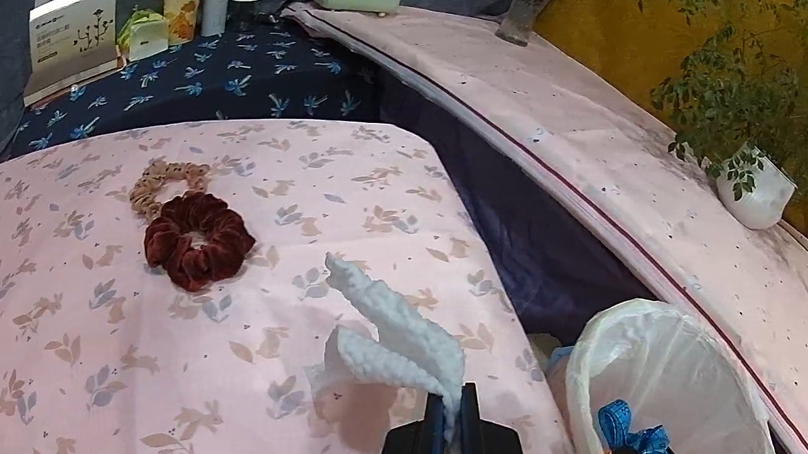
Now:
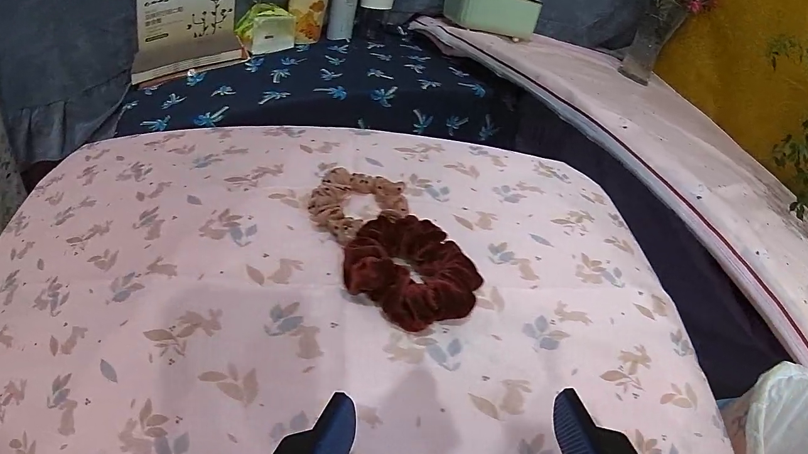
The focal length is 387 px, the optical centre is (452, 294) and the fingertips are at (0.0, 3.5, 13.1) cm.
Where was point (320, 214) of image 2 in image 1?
[136, 203]
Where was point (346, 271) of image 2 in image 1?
[145, 248]
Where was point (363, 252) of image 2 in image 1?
[156, 229]
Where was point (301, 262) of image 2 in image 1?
[121, 246]
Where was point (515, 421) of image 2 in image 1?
[268, 364]
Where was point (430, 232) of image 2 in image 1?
[210, 204]
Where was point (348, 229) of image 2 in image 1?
[155, 213]
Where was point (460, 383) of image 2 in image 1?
[223, 332]
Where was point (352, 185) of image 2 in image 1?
[167, 174]
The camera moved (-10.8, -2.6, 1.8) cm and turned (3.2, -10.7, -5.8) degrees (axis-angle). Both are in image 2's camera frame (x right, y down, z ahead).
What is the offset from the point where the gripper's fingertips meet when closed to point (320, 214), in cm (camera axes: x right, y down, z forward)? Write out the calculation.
In image 1: (136, 203)
Lens distortion: too large to triangulate
Depth ≈ 25.6 cm
Right of the camera ≈ -9.3 cm
Down from the camera ≈ -5.6 cm
From the fingertips = (right, down, depth) - fingertips = (-9.3, -5.6, 25.6) - (0.0, 3.5, 13.1) = (-9.3, -9.1, 12.5) cm
Would closing now pinch that exact spot? no
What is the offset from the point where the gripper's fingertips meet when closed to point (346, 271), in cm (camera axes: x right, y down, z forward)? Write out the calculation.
In image 1: (145, 248)
Lens distortion: too large to triangulate
Depth ≈ 23.4 cm
Right of the camera ≈ -6.6 cm
Down from the camera ≈ -1.4 cm
From the fingertips = (right, down, depth) - fingertips = (-6.6, -1.4, 23.4) - (0.0, 3.5, 13.1) = (-6.6, -4.9, 10.3) cm
Would closing now pinch that exact spot? no
